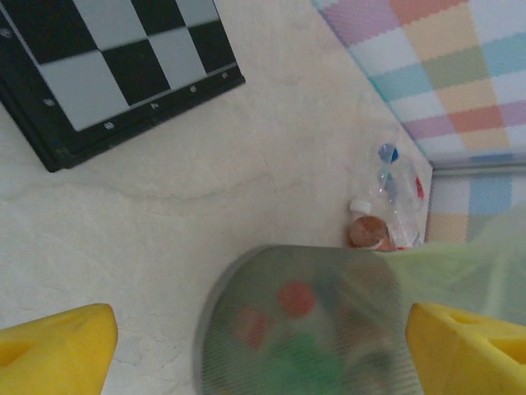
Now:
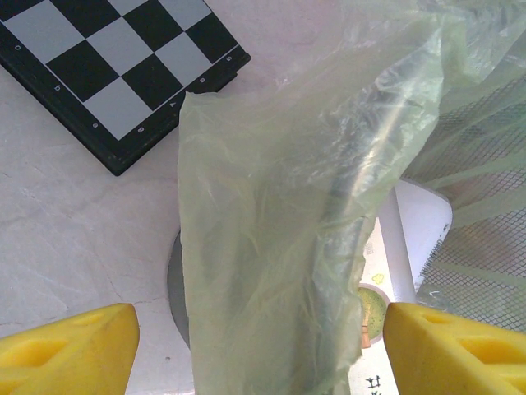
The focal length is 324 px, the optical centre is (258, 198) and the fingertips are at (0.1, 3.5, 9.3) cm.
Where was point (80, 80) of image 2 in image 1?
[42, 34]
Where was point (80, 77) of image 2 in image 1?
[43, 30]
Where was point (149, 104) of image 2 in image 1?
[126, 96]
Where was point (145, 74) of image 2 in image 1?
[130, 59]
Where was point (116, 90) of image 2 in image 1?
[89, 66]
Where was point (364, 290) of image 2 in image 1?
out of view
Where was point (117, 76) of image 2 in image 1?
[95, 49]
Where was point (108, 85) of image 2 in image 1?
[80, 54]
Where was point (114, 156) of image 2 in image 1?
[66, 151]
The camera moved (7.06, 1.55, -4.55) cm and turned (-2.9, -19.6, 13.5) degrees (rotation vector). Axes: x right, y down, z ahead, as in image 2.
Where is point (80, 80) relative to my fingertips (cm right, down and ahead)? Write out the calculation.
Same point in image 1: (42, 34)
Lens distortion: small
With the camera's turn undone = (42, 34) rotated by (2.9, 19.6, -13.5) degrees = (145, 77)
Disparity in x = 145 - 80 = 65 px
Pixels from centre = 145 - 258 = -113 px
Depth = (focal length * move right - pixels from centre * move ahead) / disparity = (324 * 7.06 - (-113) * (-4.55)) / 65 = (2287.44 - 514.15) / 65 = 1773.29 / 65 = 27.3 cm
Right of the camera ≈ -15.2 cm
Down from the camera ≈ -10.1 cm
From the fingertips = (right, down, depth) - fingertips = (-15.2, -10.1, 27.3) - (0.1, 3.5, 9.3) = (-15.3, -13.6, 18.0) cm
Between the fingers? no
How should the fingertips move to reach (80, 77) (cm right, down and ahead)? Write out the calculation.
Same point in image 1: (43, 30)
Lens distortion: small
With the camera's turn undone = (43, 30) rotated by (2.9, 19.6, -13.5) degrees = (145, 73)
Disparity in x = 145 - 80 = 65 px
Pixels from centre = 145 - 258 = -113 px
Depth = (focal length * move right - pixels from centre * move ahead) / disparity = (324 * 7.06 - (-113) * (-4.55)) / 65 = (2287.44 - 514.15) / 65 = 1773.29 / 65 = 27.3 cm
Right of the camera ≈ -15.2 cm
Down from the camera ≈ -10.3 cm
From the fingertips = (right, down, depth) - fingertips = (-15.2, -10.3, 27.3) - (0.1, 3.5, 9.3) = (-15.3, -13.8, 18.0) cm
Between the fingers? no
